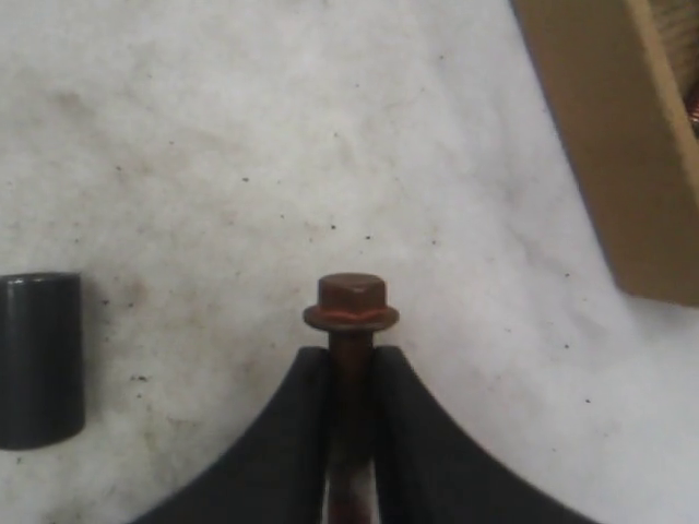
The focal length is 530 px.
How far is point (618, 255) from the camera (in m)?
0.157
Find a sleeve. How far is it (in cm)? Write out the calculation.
Position in the image: (40, 358)
Edges: (42, 273), (42, 447)
Apparent span = 447 - 273 = 174 px
Physical span ≈ 3.4 cm
Depth = focal length * physical span / apparent span = 530 * 3.4 / 174 = 10.4 cm
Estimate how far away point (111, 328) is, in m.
0.125
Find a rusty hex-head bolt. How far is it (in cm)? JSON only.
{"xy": [350, 309], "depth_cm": 10.7}
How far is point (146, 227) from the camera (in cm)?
12.7
